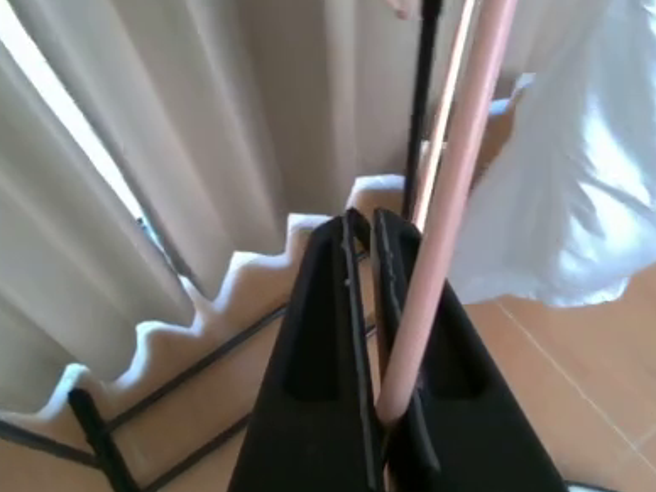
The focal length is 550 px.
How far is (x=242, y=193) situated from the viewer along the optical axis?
1.039 meters

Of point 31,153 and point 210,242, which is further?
point 210,242

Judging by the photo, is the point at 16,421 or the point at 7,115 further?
the point at 16,421

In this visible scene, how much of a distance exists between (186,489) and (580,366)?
848 millimetres

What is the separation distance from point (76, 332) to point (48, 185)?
330mm

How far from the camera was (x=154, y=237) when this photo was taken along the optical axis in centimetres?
96.0

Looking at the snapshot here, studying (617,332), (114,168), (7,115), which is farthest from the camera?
(617,332)

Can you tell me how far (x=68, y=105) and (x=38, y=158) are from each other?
93 millimetres

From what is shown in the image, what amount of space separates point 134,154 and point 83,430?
2.157 ft

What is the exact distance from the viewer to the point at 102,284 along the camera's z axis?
101.1 centimetres

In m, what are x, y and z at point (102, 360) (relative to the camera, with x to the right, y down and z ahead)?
(-0.453, 0.230, 1.075)

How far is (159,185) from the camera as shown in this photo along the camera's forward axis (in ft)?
2.844

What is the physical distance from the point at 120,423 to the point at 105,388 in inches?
3.63

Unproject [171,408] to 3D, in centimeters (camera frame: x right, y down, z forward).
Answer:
(-33.6, 34.8, 115.2)

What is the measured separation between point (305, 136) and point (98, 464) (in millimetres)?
739

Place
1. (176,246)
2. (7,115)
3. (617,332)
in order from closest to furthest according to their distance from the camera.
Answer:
1. (7,115)
2. (176,246)
3. (617,332)

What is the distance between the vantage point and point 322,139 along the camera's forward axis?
3.461 ft

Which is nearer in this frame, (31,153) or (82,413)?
(31,153)

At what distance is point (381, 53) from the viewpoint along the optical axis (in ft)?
3.342

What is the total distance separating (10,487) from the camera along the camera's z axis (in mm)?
1077

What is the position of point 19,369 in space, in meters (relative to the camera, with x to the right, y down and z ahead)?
(-0.575, 0.230, 0.993)

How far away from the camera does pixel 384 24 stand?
37.87 inches

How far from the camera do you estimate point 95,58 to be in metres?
0.649
